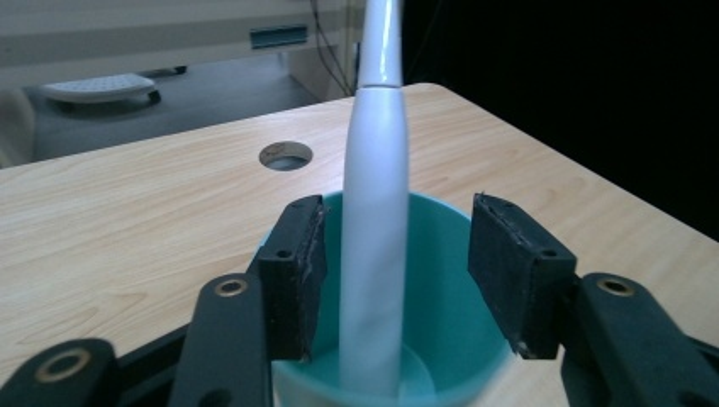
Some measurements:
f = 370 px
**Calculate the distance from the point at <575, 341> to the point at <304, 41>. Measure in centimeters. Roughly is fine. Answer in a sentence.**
A straight line from the point at <575, 341> to the point at <304, 41> would be 146 cm long.

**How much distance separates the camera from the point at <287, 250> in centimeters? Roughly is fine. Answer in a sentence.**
The camera is separated from the point at <287, 250> by 7 cm.

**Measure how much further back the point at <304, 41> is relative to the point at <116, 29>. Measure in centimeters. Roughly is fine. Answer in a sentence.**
Along the optical axis, the point at <304, 41> is offset behind the point at <116, 29> by 30 cm.

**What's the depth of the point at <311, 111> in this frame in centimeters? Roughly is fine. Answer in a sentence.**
The picture puts the point at <311, 111> at a depth of 41 cm.

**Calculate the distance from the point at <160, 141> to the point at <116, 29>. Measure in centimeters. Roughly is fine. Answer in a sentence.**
The segment joining the point at <160, 141> and the point at <116, 29> has a length of 99 cm.

